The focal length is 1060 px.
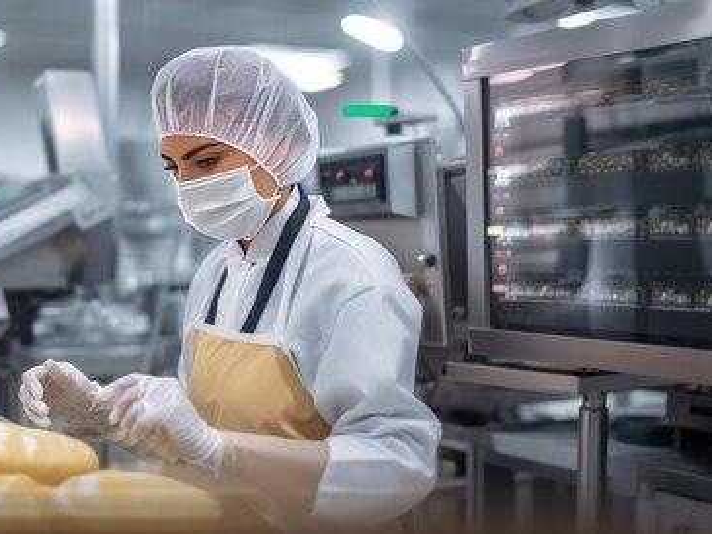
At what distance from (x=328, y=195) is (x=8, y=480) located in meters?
1.13

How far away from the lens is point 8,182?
6105mm

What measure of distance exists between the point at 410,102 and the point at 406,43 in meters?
0.70

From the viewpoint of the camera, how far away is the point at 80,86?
8.68 feet

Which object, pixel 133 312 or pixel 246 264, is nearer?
pixel 246 264

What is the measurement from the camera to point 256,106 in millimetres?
1236

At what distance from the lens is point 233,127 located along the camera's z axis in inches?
48.8

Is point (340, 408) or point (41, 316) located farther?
point (41, 316)

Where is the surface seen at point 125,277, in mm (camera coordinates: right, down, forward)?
(-694, 32, 3153)

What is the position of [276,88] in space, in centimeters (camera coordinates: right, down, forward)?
(-9, -21, 125)

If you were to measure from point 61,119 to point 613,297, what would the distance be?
1.48 m

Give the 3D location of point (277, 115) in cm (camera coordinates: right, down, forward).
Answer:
(-9, -18, 126)

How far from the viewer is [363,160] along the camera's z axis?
1873 mm

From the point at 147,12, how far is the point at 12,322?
0.80m

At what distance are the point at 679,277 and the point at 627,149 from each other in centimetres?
25

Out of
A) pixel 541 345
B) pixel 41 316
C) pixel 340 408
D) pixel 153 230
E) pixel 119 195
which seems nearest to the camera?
pixel 340 408

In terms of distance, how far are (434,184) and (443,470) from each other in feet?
2.22

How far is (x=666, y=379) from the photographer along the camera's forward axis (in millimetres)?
1674

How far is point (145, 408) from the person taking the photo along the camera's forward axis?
1.01m

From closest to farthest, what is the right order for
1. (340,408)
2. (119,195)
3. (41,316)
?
(340,408), (41,316), (119,195)

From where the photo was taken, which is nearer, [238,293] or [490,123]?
[238,293]

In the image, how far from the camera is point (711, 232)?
165cm

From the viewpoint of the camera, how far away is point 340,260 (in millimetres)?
1257
